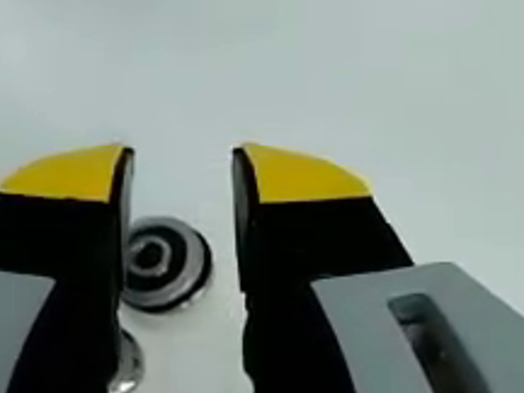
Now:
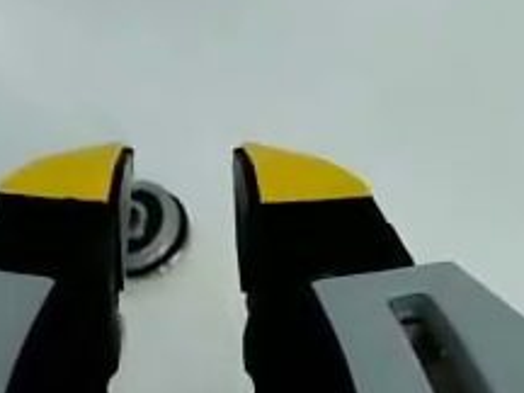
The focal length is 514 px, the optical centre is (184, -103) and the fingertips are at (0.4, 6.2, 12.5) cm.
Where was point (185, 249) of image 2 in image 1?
[208, 285]
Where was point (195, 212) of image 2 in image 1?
[215, 243]
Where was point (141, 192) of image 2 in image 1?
[165, 228]
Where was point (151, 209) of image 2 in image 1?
[175, 247]
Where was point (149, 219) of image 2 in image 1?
[172, 256]
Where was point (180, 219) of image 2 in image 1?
[204, 256]
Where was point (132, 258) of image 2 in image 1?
[154, 293]
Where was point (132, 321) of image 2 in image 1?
[151, 352]
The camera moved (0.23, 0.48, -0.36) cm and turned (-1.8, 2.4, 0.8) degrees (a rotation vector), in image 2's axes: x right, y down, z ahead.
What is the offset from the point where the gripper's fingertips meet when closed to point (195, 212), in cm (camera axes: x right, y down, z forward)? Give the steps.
Same point in image 1: (215, 243)
Lens distortion: too large to triangulate
Estimated depth ~ 18.9 cm
Right of the camera ~ 0.5 cm
Down from the camera ~ 13.3 cm
From the fingertips = (right, down, depth) - fingertips = (0.5, 13.3, 18.9) - (0.4, 6.2, 12.5) = (0.1, 7.1, 6.4) cm
Between the fingers? no
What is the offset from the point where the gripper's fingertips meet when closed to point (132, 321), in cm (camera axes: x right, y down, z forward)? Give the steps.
Same point in image 1: (151, 352)
Lens distortion: too large to triangulate
Estimated depth ~ 14.8 cm
Right of the camera ~ -2.0 cm
Down from the camera ~ 16.4 cm
From the fingertips = (right, down, depth) - fingertips = (-2.0, 16.4, 14.8) - (0.4, 6.2, 12.5) = (-2.4, 10.2, 2.3) cm
Between the fingers? no
